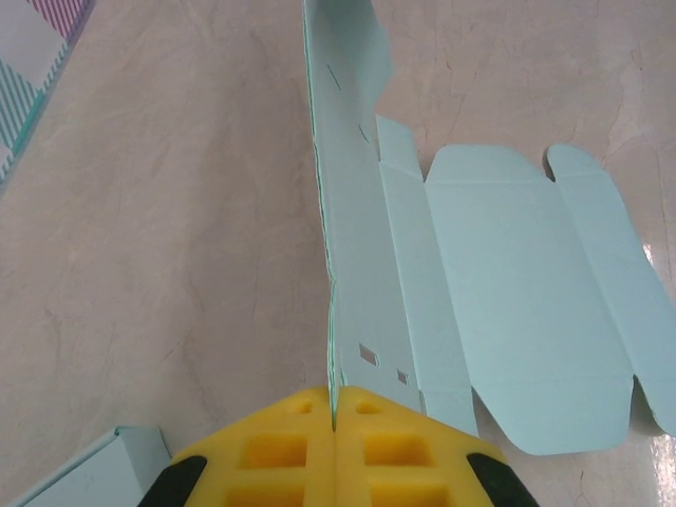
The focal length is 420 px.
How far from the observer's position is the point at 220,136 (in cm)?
40.6

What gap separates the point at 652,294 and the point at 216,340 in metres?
0.306

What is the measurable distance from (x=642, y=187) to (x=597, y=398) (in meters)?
0.163

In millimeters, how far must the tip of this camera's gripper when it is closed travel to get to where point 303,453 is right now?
23

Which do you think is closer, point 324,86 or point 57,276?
point 324,86

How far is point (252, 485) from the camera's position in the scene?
0.058 metres

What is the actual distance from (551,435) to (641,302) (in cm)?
11.1

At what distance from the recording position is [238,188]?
0.377 metres

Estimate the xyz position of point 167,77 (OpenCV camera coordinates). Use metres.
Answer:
(-0.183, -0.197, 0.457)

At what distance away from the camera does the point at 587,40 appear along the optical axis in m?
0.352

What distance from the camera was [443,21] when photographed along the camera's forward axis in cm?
39.7

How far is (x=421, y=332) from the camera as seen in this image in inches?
8.85

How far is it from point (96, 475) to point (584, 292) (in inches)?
13.18

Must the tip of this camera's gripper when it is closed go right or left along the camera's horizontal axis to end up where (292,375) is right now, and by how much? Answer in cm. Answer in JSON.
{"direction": "left", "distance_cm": 3.0}

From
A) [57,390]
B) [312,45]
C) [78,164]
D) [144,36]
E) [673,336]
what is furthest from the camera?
[144,36]

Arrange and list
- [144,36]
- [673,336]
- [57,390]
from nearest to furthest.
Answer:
[673,336] → [57,390] → [144,36]

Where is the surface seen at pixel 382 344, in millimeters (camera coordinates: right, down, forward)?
(20, 35, 160)

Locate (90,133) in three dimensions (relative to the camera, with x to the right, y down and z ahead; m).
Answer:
(-0.265, -0.133, 0.451)

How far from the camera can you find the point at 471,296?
0.852ft

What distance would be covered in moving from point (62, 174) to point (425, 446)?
0.491 meters

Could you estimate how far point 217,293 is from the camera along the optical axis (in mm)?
342

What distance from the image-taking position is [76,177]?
0.430 meters

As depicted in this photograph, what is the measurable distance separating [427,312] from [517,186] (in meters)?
0.135

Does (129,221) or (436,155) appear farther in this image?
(129,221)

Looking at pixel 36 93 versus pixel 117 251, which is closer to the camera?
pixel 117 251

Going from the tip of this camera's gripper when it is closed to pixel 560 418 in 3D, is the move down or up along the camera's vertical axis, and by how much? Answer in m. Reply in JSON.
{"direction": "down", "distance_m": 0.054}

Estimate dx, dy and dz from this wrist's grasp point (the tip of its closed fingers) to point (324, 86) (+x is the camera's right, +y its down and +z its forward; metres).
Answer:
(-0.004, -0.110, 0.090)
